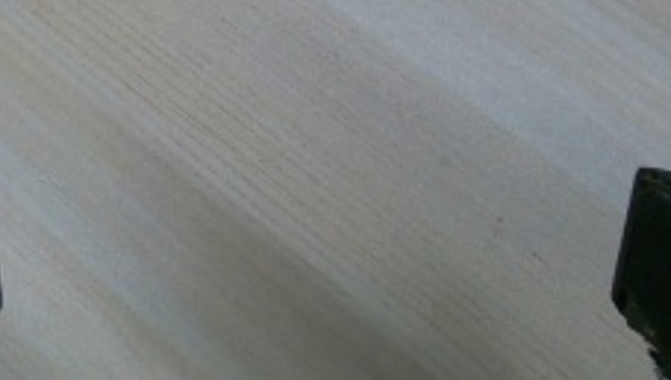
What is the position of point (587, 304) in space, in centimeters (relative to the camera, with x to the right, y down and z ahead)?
(5.0, 2.3, 13.9)

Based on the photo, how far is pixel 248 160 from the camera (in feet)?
0.467

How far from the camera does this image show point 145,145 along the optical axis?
142mm

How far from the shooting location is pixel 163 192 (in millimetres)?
141

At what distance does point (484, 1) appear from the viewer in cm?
14.9

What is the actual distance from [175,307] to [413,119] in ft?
0.219

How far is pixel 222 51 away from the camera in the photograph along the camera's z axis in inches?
5.76

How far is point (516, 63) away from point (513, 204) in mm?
32

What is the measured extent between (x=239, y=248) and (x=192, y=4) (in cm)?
5.9

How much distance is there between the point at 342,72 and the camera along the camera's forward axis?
0.479 feet

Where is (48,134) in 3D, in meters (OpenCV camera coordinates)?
(-0.067, -0.013, 0.142)

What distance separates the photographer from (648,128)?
0.477 feet

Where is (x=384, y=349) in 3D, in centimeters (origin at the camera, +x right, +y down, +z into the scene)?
(0.9, 3.3, 13.7)

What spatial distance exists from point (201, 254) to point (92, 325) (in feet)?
0.093

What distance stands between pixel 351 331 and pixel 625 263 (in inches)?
2.32

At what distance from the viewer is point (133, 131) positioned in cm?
14.3

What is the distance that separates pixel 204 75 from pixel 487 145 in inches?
2.56

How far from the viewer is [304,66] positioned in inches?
5.75
